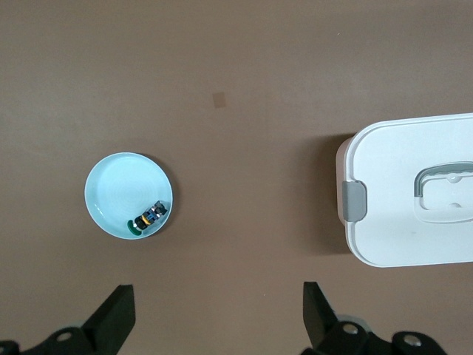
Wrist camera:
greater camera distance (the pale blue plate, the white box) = The pale blue plate.
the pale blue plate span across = 18.8 cm.
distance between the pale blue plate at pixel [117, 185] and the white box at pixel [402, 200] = 53.5 cm.
